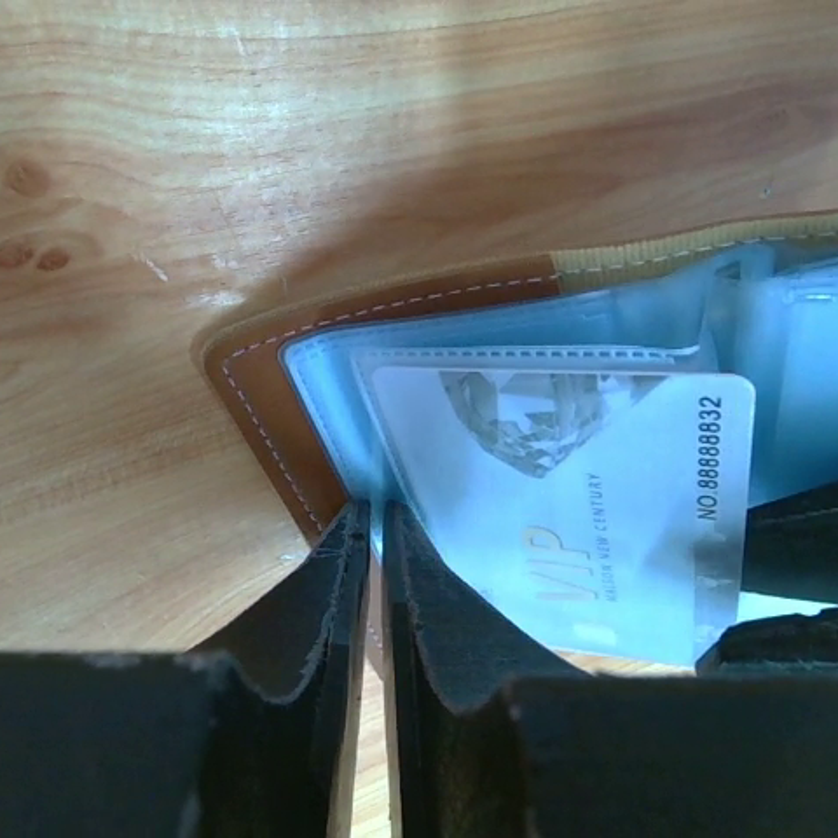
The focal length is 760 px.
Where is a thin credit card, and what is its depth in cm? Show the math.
Pixel: (573, 470)
Edges: (405, 495), (744, 523)
Span in the image = √((744 − 405)² + (523 − 495)²) = 340 px
Physical span ≈ 5.4 cm
Depth = focal length × physical span ÷ span in the image = 760 × 5.4 ÷ 340 = 12.1 cm
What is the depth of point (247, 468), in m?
0.137
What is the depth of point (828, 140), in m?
0.163
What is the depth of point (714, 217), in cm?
15.8
